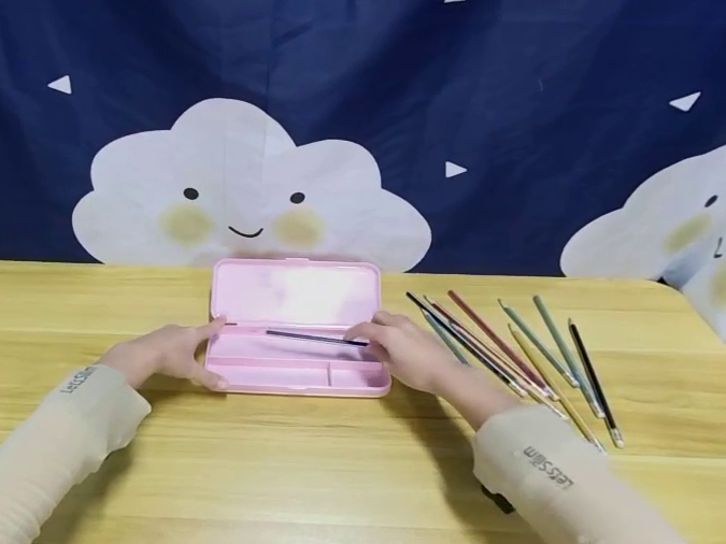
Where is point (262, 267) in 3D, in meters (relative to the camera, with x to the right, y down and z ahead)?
(-0.120, -0.006, 0.598)

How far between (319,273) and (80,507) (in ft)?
1.202

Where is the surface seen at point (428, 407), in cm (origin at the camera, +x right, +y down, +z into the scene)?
(6.6, 15.7, 55.5)

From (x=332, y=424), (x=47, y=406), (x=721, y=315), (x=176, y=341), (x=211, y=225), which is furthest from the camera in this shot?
(x=721, y=315)

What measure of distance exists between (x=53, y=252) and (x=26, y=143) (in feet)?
0.592

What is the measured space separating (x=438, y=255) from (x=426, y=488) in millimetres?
326

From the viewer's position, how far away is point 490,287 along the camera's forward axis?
0.711 metres

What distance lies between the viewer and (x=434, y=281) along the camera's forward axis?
70.0 centimetres

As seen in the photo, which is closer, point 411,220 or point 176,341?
point 176,341

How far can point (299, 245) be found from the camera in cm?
65.0

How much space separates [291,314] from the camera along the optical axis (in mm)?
594

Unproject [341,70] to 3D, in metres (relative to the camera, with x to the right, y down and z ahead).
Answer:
(-0.021, -0.216, 0.495)

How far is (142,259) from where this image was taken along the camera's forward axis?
2.085 ft

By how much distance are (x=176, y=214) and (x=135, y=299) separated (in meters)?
0.130

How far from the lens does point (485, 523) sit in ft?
1.540

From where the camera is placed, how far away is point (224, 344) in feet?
1.809

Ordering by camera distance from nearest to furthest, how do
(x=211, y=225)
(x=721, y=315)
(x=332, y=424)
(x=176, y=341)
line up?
1. (x=176, y=341)
2. (x=332, y=424)
3. (x=211, y=225)
4. (x=721, y=315)

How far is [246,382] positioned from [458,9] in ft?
1.447

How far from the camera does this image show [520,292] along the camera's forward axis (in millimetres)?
713

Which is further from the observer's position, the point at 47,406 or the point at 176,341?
the point at 176,341

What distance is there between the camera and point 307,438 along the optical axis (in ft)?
1.638

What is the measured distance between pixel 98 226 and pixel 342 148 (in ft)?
1.064

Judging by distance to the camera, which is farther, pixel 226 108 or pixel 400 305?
pixel 400 305
